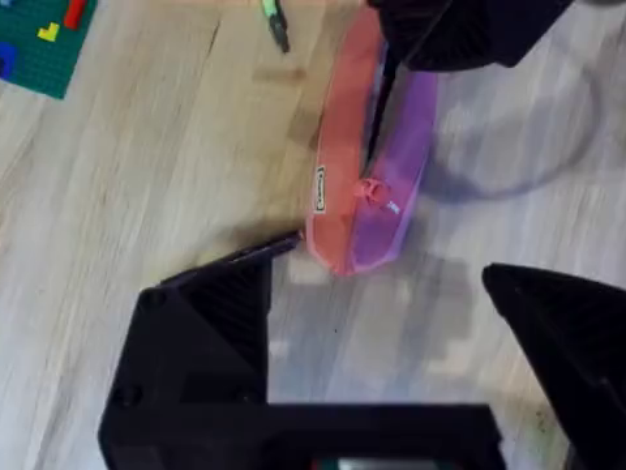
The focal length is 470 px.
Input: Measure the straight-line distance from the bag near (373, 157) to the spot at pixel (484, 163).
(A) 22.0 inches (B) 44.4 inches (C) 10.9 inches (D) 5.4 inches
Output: D
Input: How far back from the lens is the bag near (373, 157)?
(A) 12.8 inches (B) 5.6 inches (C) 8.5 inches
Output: A
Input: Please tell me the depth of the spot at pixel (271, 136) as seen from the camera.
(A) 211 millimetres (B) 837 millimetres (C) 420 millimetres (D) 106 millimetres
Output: C
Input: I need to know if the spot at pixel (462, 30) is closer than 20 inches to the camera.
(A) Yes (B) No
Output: A
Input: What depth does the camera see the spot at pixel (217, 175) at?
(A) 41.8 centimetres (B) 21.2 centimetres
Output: A
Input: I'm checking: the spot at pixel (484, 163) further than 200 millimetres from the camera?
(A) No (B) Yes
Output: B
